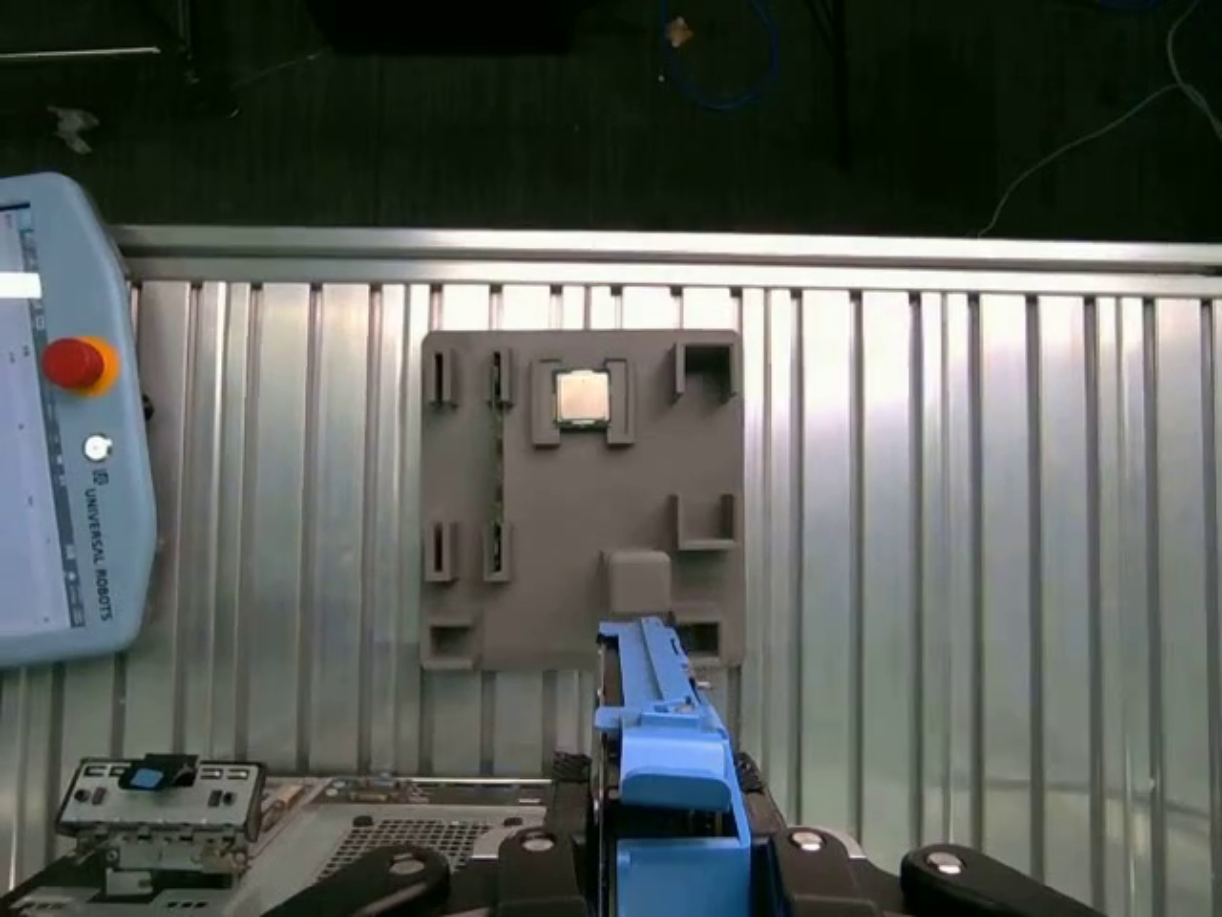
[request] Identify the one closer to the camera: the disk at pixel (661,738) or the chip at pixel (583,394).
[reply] The disk is closer to the camera.
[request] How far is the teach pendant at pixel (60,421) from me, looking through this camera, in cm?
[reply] Somewhere near 45.1 cm.
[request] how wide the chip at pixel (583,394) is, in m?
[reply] roughly 0.033 m
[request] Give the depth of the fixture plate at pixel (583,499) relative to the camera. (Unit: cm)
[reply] 48.1 cm, roughly.
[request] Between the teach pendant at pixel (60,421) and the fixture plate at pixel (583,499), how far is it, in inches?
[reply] It's about 12.6 in.
